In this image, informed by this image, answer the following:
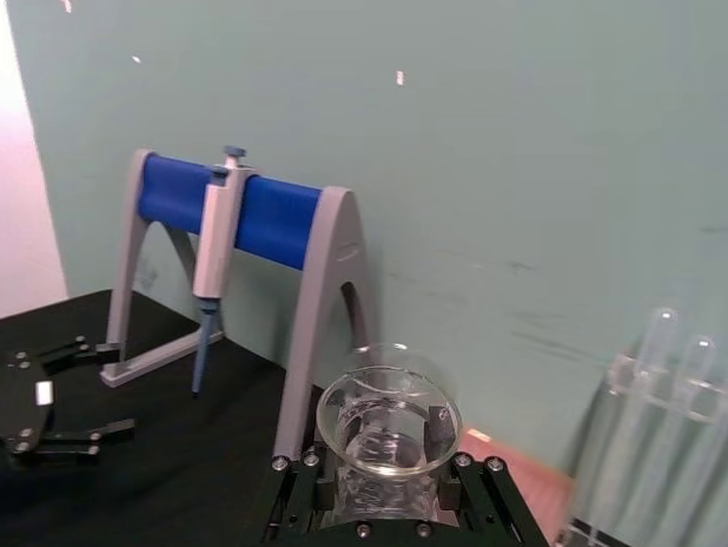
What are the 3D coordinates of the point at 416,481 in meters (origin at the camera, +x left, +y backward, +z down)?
(-0.016, -0.137, 0.062)

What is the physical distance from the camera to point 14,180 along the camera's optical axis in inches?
34.90

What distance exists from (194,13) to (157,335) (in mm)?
430

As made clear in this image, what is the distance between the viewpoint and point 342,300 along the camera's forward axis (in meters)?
0.518

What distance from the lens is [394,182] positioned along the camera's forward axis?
0.439m

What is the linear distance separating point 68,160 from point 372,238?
0.678 meters

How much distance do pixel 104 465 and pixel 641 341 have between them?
1.593 feet

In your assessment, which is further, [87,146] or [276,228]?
[87,146]

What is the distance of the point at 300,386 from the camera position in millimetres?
388

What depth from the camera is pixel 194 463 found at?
1.469 feet

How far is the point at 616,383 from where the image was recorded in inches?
12.51

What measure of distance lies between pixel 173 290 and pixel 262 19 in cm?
43.8

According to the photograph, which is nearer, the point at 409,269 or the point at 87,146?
the point at 409,269

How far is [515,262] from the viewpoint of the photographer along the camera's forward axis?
0.389 meters

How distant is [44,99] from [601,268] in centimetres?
95.0

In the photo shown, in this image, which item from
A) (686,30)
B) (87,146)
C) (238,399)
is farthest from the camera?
(87,146)

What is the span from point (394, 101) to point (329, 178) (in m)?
0.108

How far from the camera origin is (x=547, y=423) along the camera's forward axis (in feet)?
1.344

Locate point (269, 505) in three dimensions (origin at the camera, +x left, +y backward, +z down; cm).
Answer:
(2.6, -12.5, 6.3)

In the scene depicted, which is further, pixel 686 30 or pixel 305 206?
pixel 305 206

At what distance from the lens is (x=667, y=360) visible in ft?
1.098

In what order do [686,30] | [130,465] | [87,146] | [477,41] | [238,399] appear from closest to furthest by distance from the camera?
[686,30] → [477,41] → [130,465] → [238,399] → [87,146]

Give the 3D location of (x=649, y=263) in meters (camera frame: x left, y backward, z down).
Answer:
(-0.203, -0.329, -0.007)
